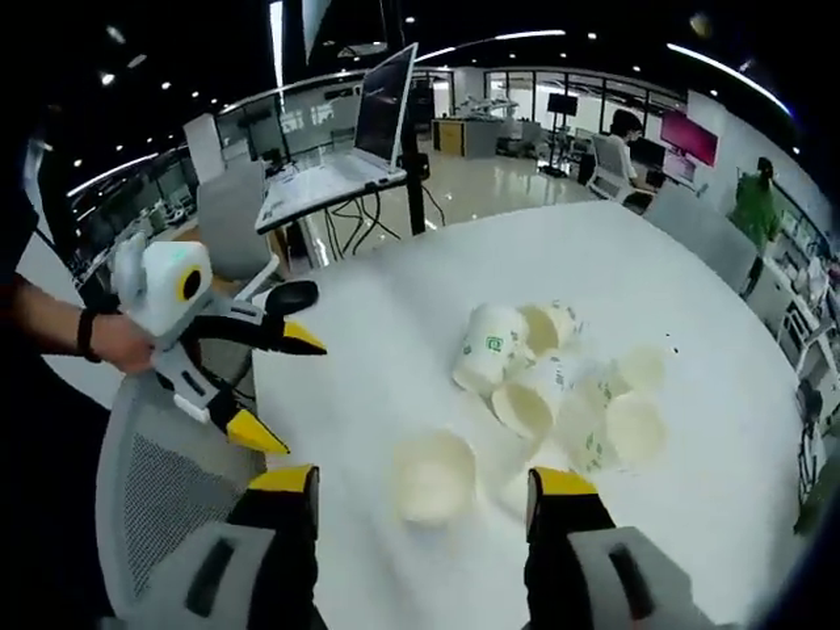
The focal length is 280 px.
**Can you work out the 3D position of the computer mouse relative to the camera? Please use x right, y down, z forward and give the numbers in cm.**
[-21.0, -6.9, 41.6]

**Estimate the offset from the camera to the paper cup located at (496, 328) in cm, expressed along x right, y down, z forward.**
[7.9, -1.0, 28.3]

